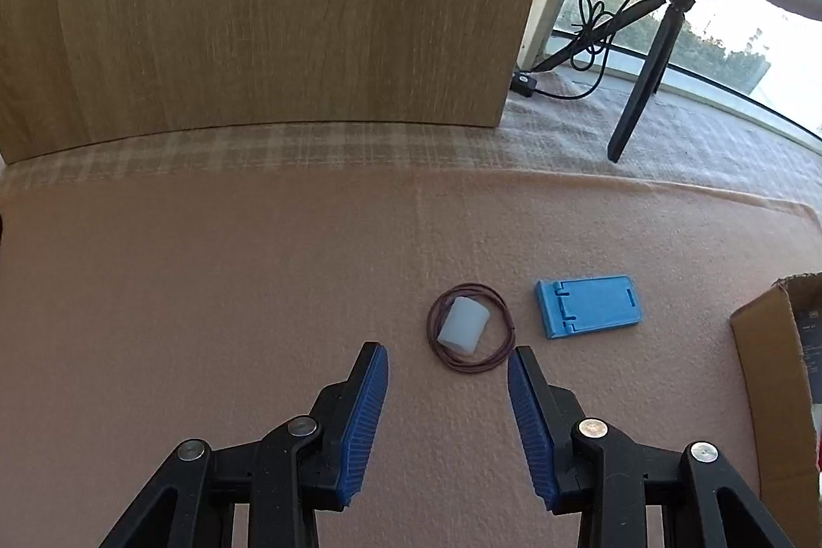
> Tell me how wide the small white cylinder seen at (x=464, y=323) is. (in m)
0.021 metres
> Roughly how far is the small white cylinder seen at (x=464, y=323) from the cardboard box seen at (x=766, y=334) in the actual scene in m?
0.234 metres
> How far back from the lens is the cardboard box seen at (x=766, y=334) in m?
0.212 metres
